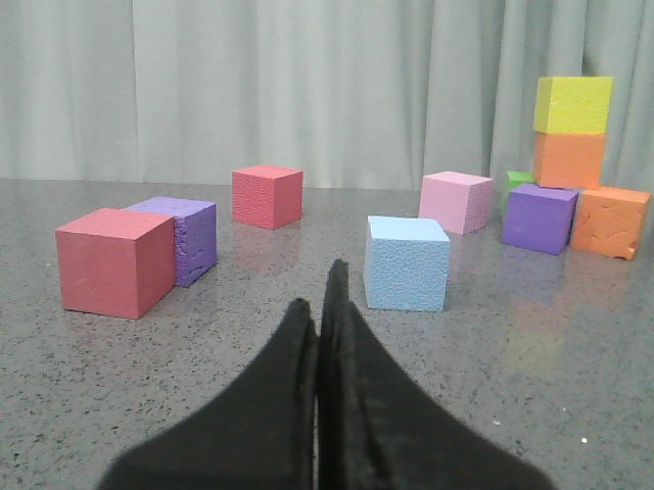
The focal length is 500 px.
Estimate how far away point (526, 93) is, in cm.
79.7
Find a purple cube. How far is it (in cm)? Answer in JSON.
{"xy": [539, 211], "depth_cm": 53.7}
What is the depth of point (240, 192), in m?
0.590
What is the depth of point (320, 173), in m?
0.804
